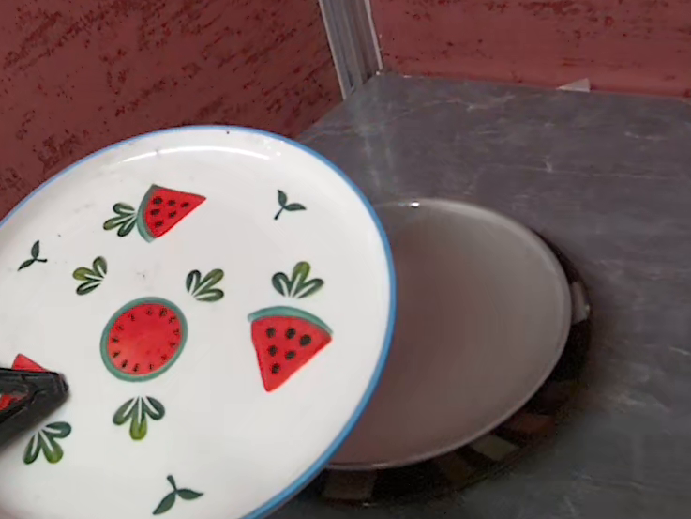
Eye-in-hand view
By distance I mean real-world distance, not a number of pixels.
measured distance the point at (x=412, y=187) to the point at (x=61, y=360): 344 millimetres
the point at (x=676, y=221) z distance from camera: 442 millimetres
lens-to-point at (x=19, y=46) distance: 488 millimetres
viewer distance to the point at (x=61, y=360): 259 millimetres
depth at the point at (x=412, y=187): 542 millimetres
